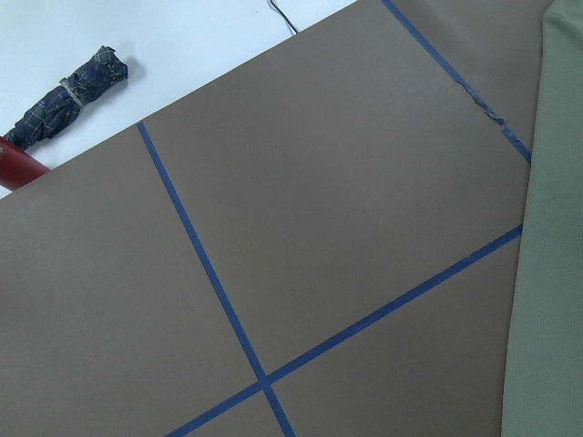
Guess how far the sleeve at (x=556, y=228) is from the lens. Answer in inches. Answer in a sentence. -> The sleeve at (x=556, y=228) has a depth from the camera of 18.7 inches.
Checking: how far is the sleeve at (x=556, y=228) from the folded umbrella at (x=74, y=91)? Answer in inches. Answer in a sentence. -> The straight-line distance between the sleeve at (x=556, y=228) and the folded umbrella at (x=74, y=91) is 29.5 inches.
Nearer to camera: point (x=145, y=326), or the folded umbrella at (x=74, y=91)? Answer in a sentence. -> Between point (x=145, y=326) and the folded umbrella at (x=74, y=91), the one closer to the camera is point (x=145, y=326).
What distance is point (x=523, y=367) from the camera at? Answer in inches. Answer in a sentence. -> The estimated depth of point (x=523, y=367) from the camera is 17.1 inches.
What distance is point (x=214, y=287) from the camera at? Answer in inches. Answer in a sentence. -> The z-distance from the camera to point (x=214, y=287) is 20.2 inches.
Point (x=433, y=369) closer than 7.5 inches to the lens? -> No.
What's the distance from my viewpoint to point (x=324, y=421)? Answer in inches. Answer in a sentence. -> From the look of it, point (x=324, y=421) is 17.5 inches from the camera.
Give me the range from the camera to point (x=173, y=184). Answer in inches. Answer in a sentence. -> From the look of it, point (x=173, y=184) is 22.4 inches from the camera.
